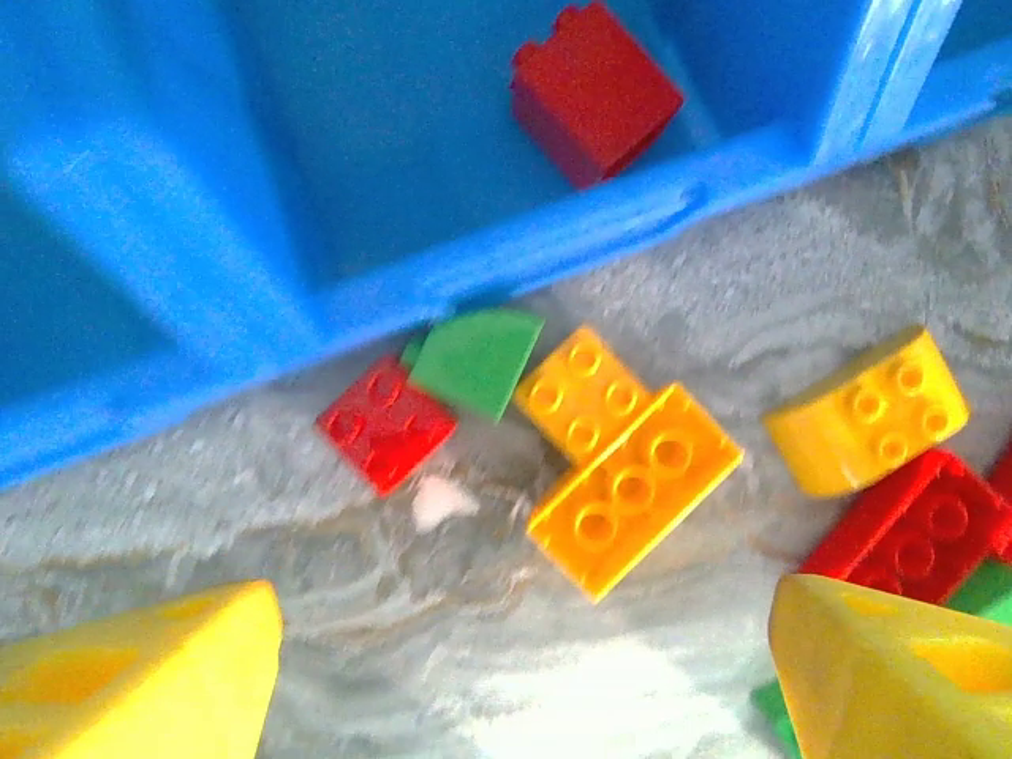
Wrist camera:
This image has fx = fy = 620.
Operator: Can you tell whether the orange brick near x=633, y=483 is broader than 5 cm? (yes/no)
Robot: No
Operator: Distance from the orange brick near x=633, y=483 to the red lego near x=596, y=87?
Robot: About 11.6 cm apart.
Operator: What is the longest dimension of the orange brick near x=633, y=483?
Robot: It's 6.4 cm long.
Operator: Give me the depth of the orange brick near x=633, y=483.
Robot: 19.2 cm, roughly.
